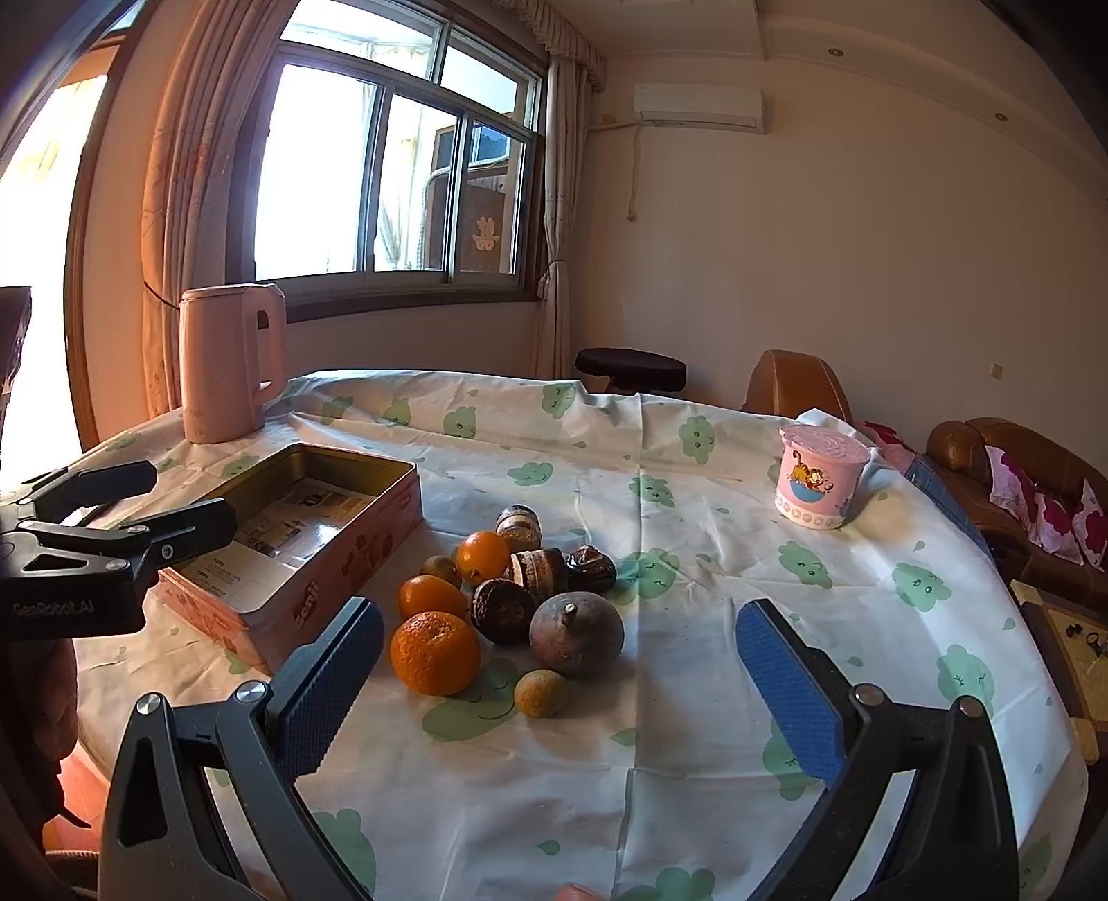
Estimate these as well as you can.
Q1. Which way does the purple-brown round fruit located at (575, 627) slide in the picture if it's pulled toward the pink cartoon cup, right or left?
A1. Right

Q2. Always grabbing the leftmost remaining item in view, which of the pink kettle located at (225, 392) or the pink cartoon cup gets picked second?
A2. The pink cartoon cup

Q3. Calling sorted(objects, key=lambda o: o.y) on pixel coordinates with y pointing down, which is first, the pink kettle or the small yellow-green fruit located at (544, 689)?
A3. The pink kettle

Q4. Assuming identical actual sizes, which would cover fewer pixels: the purple-brown round fruit located at (575, 627) or the pink kettle?
A4. The pink kettle

Q5. Say someone nudges the pink kettle straight toward the middle of the picture. Would it slide right or left?
A5. Right

Q6. If both were the same real size, which would look bigger in the photo: the pink kettle or the small yellow-green fruit located at (544, 689)?
A6. The small yellow-green fruit

